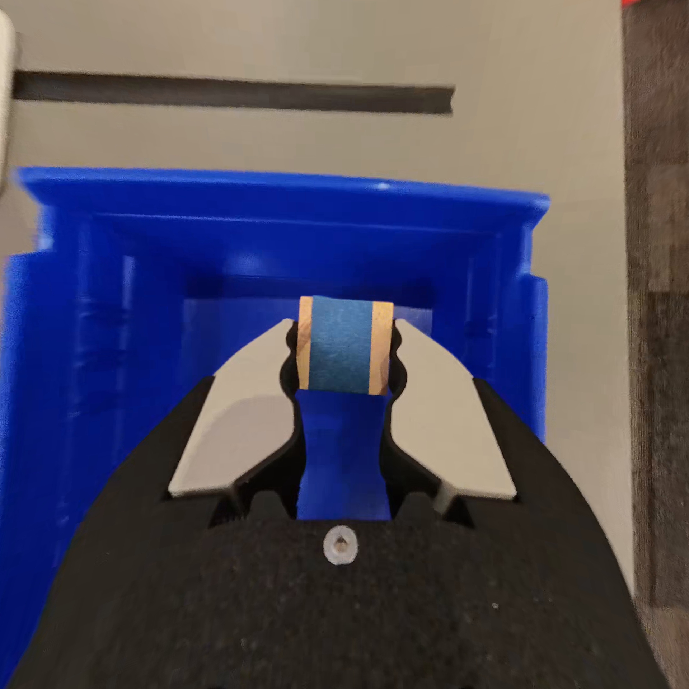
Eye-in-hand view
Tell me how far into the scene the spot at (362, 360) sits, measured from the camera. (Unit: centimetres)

12.0 centimetres

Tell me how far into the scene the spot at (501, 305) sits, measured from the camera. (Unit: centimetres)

13.5 centimetres

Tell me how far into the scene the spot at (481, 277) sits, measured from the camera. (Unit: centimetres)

15.3 centimetres

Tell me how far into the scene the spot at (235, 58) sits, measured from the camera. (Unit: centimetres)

22.5 centimetres

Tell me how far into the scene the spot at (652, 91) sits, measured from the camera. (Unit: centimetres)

96.3 centimetres

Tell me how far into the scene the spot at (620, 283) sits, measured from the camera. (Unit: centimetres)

21.9 centimetres

